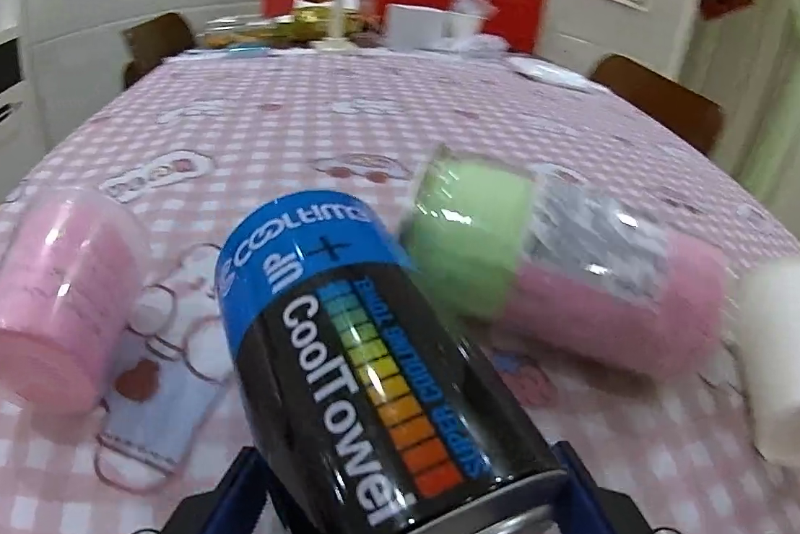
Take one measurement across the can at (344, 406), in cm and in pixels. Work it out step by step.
Actual size ~ 5.4 cm
Edges: (264, 455), (464, 334)
Size in the image = sqrt((464 - 264)**2 + (455 - 334)**2) = 234 px
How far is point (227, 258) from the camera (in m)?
0.126
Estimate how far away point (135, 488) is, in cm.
12.1
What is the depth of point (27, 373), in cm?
11.0
